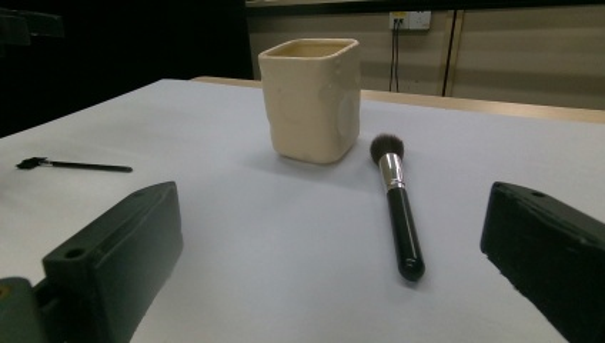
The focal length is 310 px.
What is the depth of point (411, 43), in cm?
137.2
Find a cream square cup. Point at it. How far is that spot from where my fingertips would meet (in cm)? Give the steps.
Where the fingertips would meet: at (326, 194), depth ~ 11.2 cm
Cream square cup: at (310, 67), depth ~ 26.2 cm
Forward = object depth - fingertip depth = 26.2 - 11.2 = 15.0 cm
Right of the fingertips ~ -0.1 cm
Down from the fingertips ~ -9.6 cm
Total distance = sqrt(forward**2 + right**2 + down**2) = sqrt(15.0**2 + (-0.1)**2 + (-9.6)**2) = 17.8 cm
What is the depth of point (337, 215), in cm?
25.6
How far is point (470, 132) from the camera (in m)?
0.35
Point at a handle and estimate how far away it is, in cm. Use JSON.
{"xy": [410, 263], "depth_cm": 19.1}
